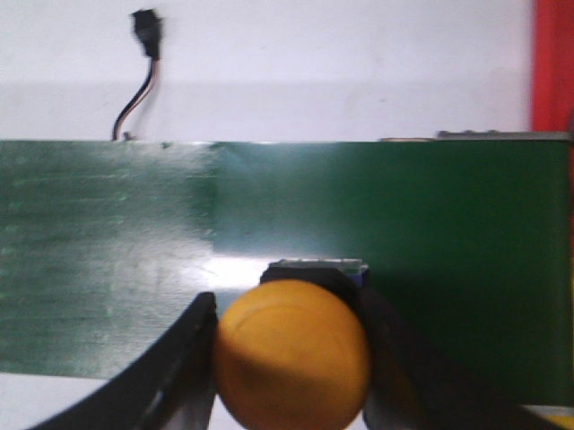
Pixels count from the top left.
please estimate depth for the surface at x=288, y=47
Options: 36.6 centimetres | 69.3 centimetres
36.6 centimetres
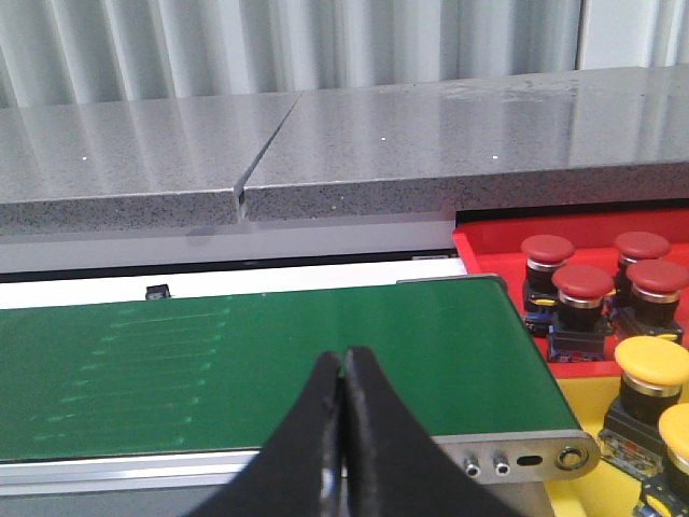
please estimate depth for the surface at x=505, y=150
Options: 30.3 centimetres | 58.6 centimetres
58.6 centimetres
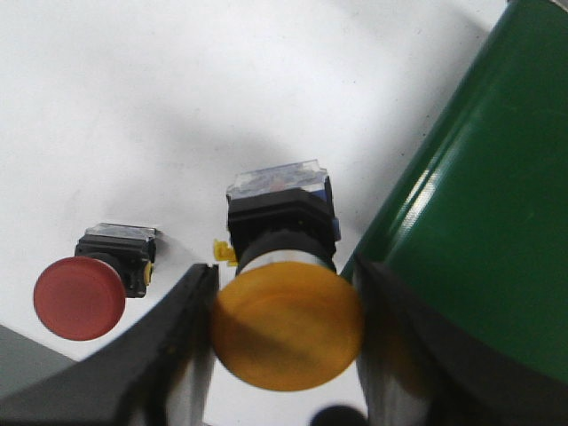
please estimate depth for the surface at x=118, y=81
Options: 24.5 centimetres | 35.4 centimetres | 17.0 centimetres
24.5 centimetres
